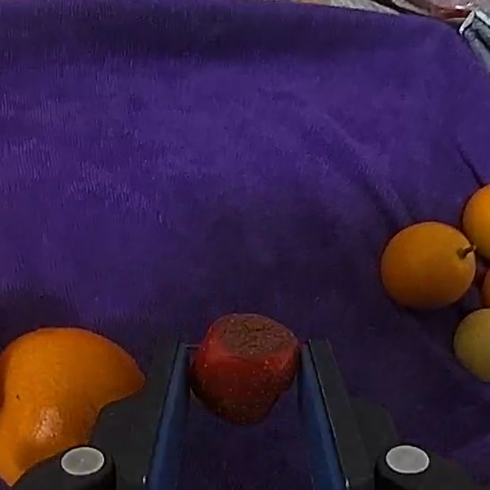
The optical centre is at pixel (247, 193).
[request] Relative to the camera, where is the yellowish longan? Axes are x right, y down, z forward; units are centimeters.
[reply] 8.4, 4.4, 17.3
